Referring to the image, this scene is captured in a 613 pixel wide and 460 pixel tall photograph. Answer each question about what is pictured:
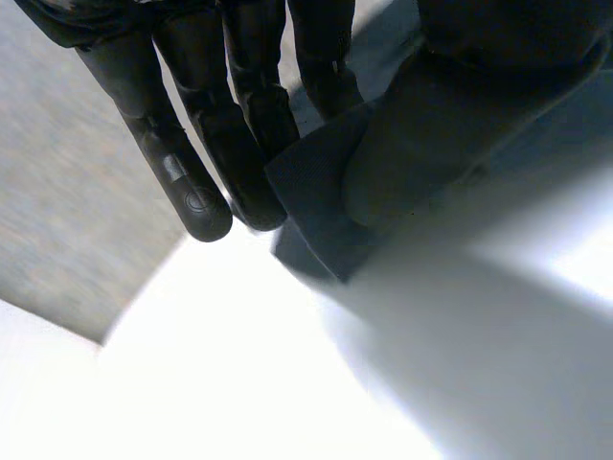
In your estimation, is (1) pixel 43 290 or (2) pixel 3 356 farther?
(1) pixel 43 290

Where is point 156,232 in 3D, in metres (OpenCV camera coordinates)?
(-0.265, -0.001, 0.659)

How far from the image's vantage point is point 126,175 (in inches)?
24.23

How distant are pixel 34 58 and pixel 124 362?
44.7cm

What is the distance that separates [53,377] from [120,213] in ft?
0.859

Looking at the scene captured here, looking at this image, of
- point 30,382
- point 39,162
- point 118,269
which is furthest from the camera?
point 118,269

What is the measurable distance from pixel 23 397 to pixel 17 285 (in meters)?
0.221

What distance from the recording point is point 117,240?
0.640 m

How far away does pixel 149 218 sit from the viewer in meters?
0.648

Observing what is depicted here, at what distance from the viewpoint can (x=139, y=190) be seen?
62.9 cm

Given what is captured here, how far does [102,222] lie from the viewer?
0.623m

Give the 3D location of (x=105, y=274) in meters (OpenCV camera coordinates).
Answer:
(-0.350, 0.072, 0.649)

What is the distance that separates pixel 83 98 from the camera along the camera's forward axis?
563 mm

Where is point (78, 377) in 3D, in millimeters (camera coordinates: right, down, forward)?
(-341, 214, 554)

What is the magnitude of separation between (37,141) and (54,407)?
37.9 centimetres

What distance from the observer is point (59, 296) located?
2.077 ft

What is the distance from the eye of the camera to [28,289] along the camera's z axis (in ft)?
2.010

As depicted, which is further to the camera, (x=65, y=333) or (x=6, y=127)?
(x=65, y=333)

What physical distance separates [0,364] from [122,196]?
11.18 inches

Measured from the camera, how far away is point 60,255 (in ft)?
2.018

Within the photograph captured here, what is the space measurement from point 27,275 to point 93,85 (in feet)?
1.061

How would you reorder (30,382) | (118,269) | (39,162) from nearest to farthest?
1. (30,382)
2. (39,162)
3. (118,269)

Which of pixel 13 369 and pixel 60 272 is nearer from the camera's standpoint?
pixel 13 369
